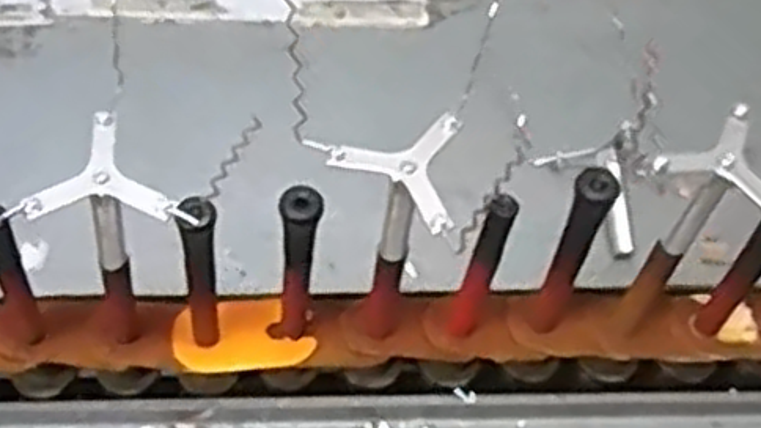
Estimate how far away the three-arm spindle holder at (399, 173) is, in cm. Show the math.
Opposite edges: (302, 139), (451, 139)
Physical size: about 8.4 cm
Apparent size = 451 - 302 = 149 px
Focal length: about 1060 px
Depth = focal length * physical size / apparent size = 1060 * 8.4 / 149 = 59.8 cm
